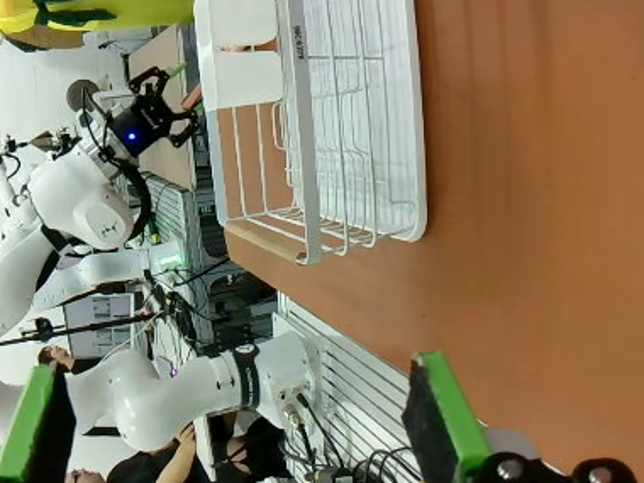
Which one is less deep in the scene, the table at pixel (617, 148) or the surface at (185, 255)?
The table at pixel (617, 148)
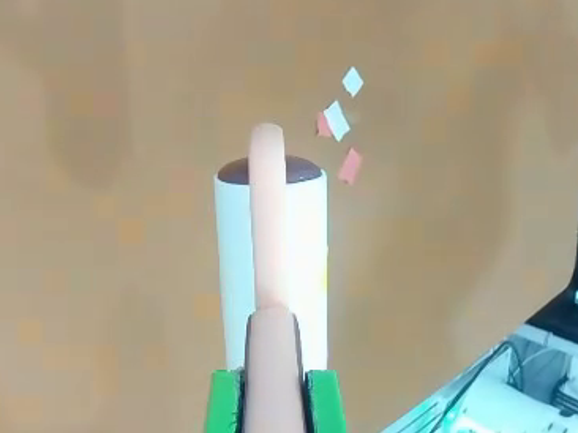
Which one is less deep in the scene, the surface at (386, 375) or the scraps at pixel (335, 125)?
The scraps at pixel (335, 125)
